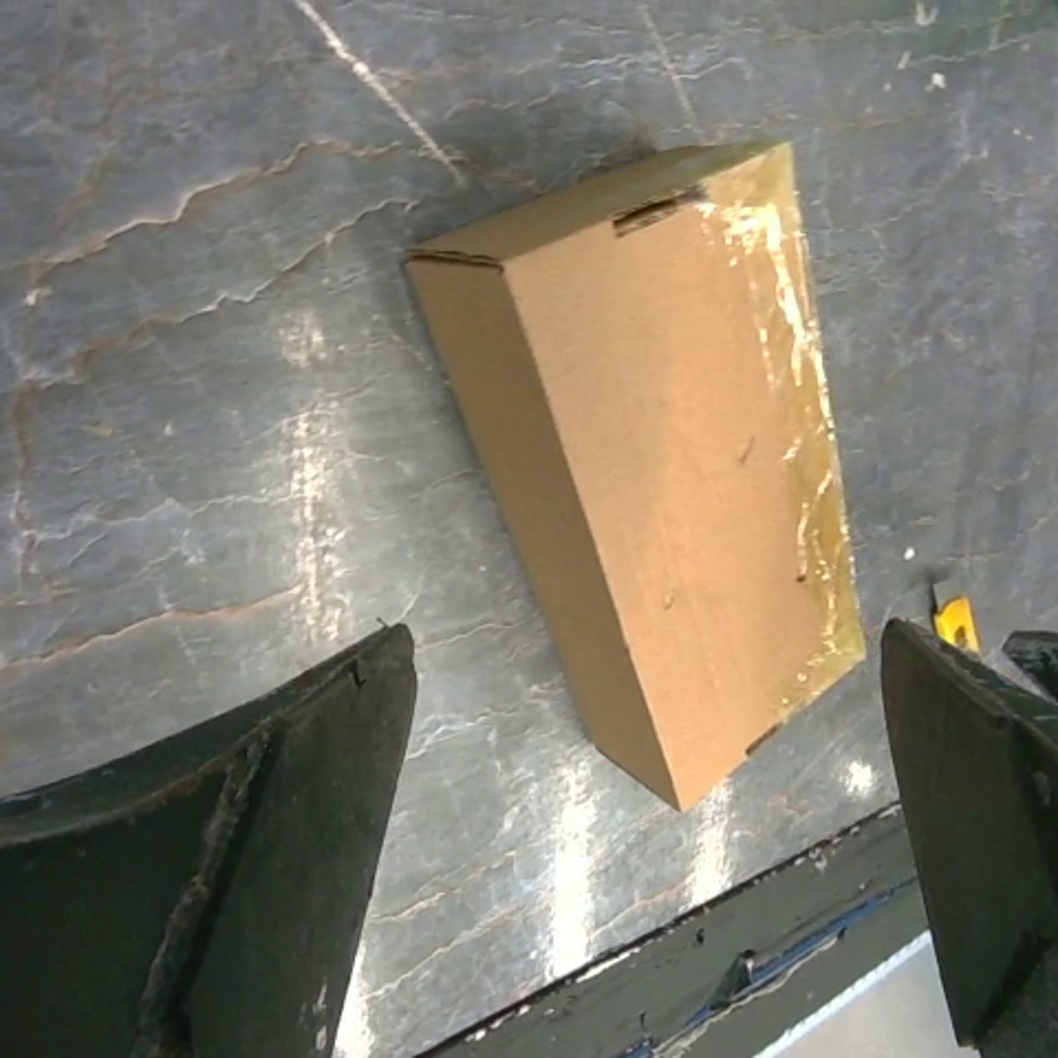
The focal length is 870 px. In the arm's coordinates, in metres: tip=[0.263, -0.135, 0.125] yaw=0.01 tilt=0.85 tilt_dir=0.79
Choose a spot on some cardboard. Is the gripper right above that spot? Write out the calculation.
Cardboard: at (622, 325)
Going straight down, the gripper lands at: (376, 500)
Error right in the picture ~ 0.044 m
Error up in the picture ~ 0.048 m
Picture right, in the arm's axes = (cos(yaw), sin(yaw)) = (cos(0.01), sin(0.01)) = (1.000, 0.010)
Picture up, in the arm's axes = (-sin(yaw), cos(yaw)) = (-0.010, 1.000)
Move = error right * picture right + error up * picture up = 0.044 * (1.000, 0.010) + 0.048 * (-0.010, 1.000) = (0.044, 0.048) m
New position = tip + move = (0.263, -0.135) + (0.044, 0.048) = (0.307, -0.087) m
Length of the move = sqrt(0.044**2 + 0.048**2) = 0.065 m
Lined up (within 0.02 m)? 0.065 >= 0.02, so no
